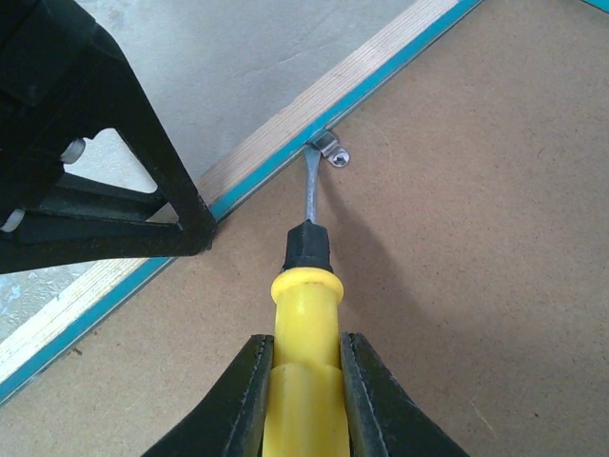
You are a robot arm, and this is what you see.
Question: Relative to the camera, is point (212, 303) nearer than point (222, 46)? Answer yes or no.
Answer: Yes

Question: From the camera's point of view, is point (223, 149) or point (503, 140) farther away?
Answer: Point (223, 149)

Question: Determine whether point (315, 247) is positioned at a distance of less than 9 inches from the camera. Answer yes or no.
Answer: Yes

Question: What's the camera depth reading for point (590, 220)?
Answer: 4.7 inches

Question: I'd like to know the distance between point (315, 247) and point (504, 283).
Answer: 2.5 inches

